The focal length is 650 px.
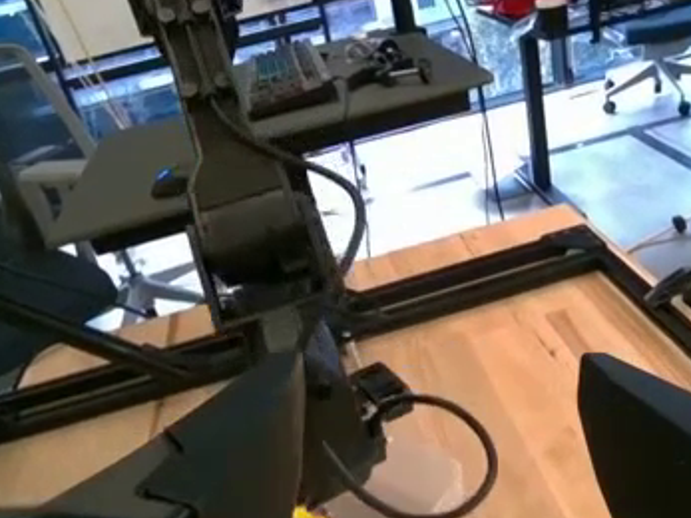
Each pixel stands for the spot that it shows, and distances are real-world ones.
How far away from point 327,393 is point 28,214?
1933 millimetres

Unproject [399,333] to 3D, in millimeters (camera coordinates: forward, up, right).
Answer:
(742, -86, 64)

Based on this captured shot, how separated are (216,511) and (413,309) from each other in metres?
0.703

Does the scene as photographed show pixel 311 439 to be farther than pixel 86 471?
No

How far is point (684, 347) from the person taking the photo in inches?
23.82

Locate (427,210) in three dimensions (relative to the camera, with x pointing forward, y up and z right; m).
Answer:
(2.885, 0.219, 0.374)

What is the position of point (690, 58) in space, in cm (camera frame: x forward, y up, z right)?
(359.9, 117.0, 201.3)

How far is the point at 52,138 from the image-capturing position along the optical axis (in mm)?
2099

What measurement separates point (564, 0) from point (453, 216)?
96.5 cm

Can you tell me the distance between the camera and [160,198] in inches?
44.54

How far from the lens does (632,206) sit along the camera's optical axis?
2583 mm

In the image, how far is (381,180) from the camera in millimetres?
3282

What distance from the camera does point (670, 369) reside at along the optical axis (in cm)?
58.7

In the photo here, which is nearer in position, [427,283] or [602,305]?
[602,305]

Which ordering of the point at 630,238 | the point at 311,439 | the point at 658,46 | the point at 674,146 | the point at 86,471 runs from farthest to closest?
1. the point at 658,46
2. the point at 674,146
3. the point at 630,238
4. the point at 86,471
5. the point at 311,439

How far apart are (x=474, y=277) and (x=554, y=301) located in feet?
0.343

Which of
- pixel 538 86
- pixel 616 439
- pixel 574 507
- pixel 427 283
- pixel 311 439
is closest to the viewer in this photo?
pixel 616 439

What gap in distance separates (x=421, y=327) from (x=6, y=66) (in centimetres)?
175.6

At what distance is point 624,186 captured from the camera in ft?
8.965

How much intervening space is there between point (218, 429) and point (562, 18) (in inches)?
95.83

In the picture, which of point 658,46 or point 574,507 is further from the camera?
point 658,46

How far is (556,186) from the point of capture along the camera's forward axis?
2882mm

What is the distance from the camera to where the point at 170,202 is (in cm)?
111.4
